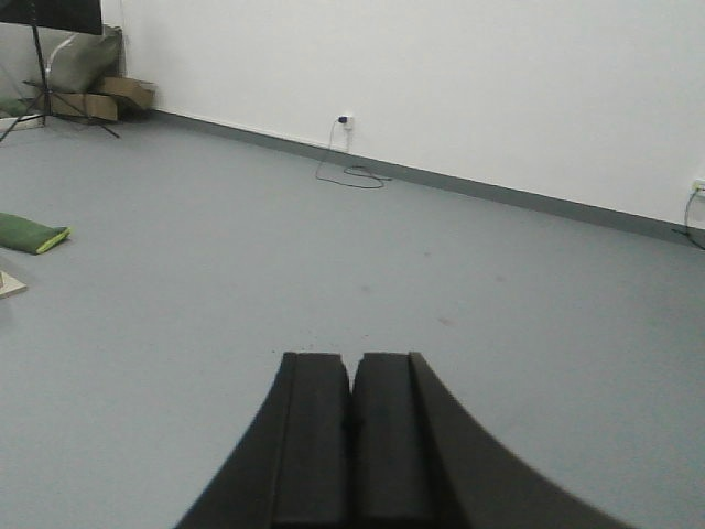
Q: whats closer to the camera the spot at pixel x=664, y=283 or the spot at pixel x=72, y=365
Use a full sentence.
A: The nearer to the camera, of the spot at pixel x=664, y=283 and the spot at pixel x=72, y=365, is the spot at pixel x=72, y=365.
Q: whats closer to the camera the spot at pixel x=144, y=27 or the spot at pixel x=399, y=39
Use a full sentence.
A: The nearer to the camera, of the spot at pixel x=144, y=27 and the spot at pixel x=399, y=39, is the spot at pixel x=399, y=39.
Q: whats closer to the camera the spot at pixel x=486, y=18 or the spot at pixel x=685, y=79
Use a full sentence.
A: The nearer to the camera, of the spot at pixel x=486, y=18 and the spot at pixel x=685, y=79, is the spot at pixel x=685, y=79.
Q: How far apart, point to point, are the spot at pixel x=486, y=18 and the spot at pixel x=144, y=27? Use a full sentence.
A: A string stretched from the spot at pixel x=486, y=18 to the spot at pixel x=144, y=27 would measure 2.96 meters.
Q: From the camera, how far is the spot at pixel x=432, y=290? Use a full sentence.
A: In this image, the depth of the spot at pixel x=432, y=290 is roughly 2.12 meters.
